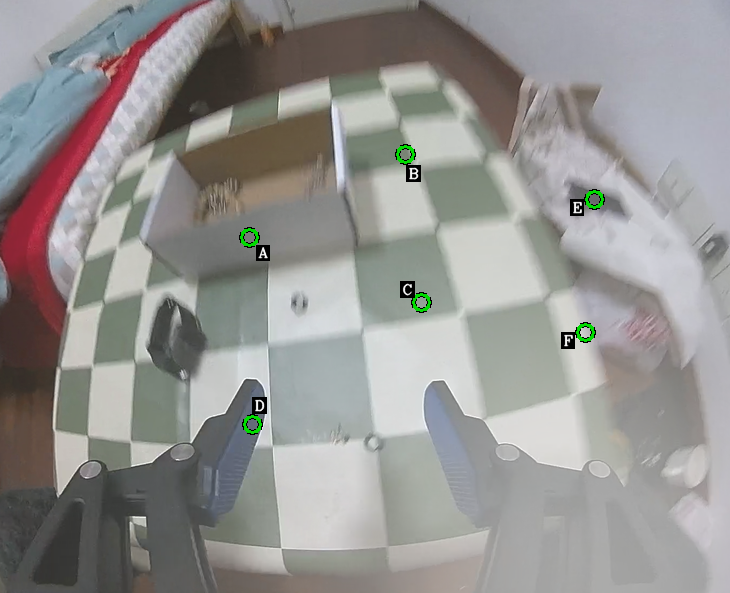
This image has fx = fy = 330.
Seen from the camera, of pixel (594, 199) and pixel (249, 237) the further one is pixel (594, 199).
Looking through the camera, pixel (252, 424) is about 9.6 centimeters away.
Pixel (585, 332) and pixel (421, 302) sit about 13.6 centimeters from each other.
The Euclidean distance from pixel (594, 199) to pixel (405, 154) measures 47.7 centimeters.
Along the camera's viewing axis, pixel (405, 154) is 31.7 centimeters out.
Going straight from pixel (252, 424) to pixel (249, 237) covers 18.1 centimeters.
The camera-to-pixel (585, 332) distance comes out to 21.8 centimeters.
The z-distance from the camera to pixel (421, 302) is 24.7 centimeters.
